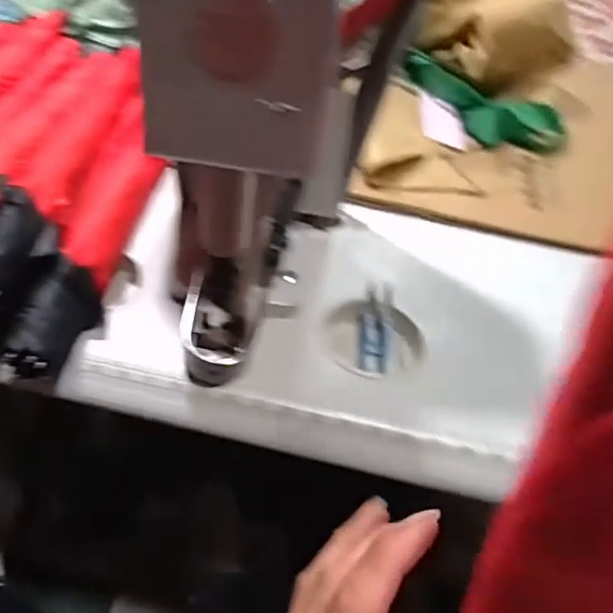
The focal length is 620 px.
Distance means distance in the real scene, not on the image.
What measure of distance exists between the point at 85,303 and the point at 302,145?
294mm

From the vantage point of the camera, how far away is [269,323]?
1.998ft

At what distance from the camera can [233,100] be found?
366 mm

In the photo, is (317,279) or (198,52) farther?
(317,279)

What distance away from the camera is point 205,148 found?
38.7 centimetres

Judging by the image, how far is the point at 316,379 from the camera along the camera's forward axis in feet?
1.926

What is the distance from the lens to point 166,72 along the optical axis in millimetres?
355

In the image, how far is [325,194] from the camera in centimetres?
68.2

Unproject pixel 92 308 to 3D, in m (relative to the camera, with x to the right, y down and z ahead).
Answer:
(-0.209, 0.001, 0.571)

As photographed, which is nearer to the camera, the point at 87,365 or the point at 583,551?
the point at 583,551

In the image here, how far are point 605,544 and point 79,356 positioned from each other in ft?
1.539

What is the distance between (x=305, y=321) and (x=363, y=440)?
13.9 centimetres

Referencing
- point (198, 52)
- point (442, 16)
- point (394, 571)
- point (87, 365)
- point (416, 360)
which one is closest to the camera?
point (394, 571)

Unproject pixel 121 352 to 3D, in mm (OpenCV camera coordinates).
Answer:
(-177, 43, 563)

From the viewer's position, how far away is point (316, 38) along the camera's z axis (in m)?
0.335

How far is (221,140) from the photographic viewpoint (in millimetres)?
384

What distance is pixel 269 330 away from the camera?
0.605m

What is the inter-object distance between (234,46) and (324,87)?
5.7 centimetres

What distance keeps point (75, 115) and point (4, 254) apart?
0.271 meters

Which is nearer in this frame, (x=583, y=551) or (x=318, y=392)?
(x=583, y=551)

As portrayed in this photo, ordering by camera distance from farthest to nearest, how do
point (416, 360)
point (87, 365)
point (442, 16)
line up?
point (442, 16)
point (416, 360)
point (87, 365)

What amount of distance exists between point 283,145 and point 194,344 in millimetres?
221

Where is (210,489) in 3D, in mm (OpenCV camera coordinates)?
(-176, 320, 1088)
